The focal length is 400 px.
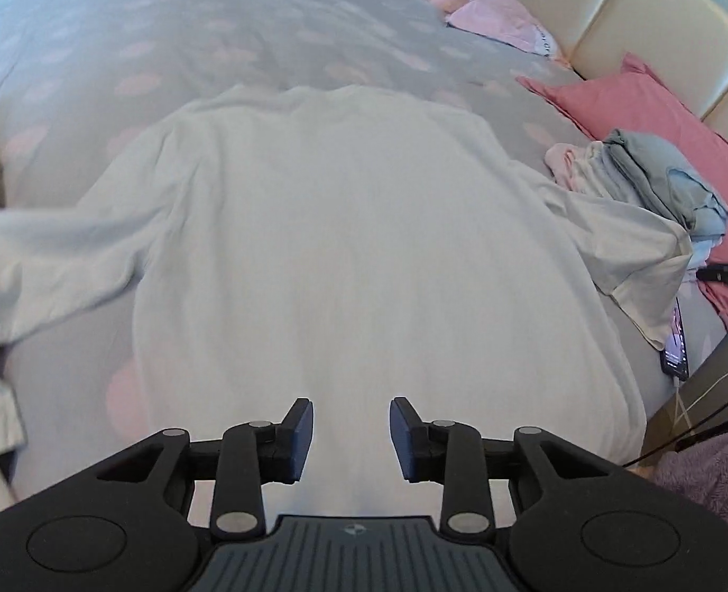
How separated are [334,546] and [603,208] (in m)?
0.56

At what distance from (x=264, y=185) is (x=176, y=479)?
34.5 cm

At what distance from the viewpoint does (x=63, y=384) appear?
23.1cm

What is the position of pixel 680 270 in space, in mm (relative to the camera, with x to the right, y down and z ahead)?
(404, -37, 385)

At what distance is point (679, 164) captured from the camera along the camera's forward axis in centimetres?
43.1

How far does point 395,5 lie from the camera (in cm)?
79.6

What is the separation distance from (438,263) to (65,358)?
0.34 meters

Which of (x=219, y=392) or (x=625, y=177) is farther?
(x=625, y=177)

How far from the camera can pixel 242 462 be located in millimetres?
74

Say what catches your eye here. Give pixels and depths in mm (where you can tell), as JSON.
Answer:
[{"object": "cream padded headboard", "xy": [632, 19]}, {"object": "grey bedspread", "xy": [257, 40], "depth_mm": 544}, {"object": "phone", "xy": [675, 355], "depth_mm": 424}, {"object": "white long-sleeved shirt", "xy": [331, 236], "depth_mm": 364}]

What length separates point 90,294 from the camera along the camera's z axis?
0.27 meters

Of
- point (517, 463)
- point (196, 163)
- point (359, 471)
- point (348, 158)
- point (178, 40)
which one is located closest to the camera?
point (517, 463)

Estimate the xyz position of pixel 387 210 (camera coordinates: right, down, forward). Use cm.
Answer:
(2.4, -8.8, 40.2)

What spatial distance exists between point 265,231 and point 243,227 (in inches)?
0.79

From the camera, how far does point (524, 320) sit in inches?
14.89

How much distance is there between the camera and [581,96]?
674 millimetres

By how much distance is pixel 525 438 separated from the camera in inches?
3.33

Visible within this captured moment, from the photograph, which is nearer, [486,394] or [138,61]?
[486,394]
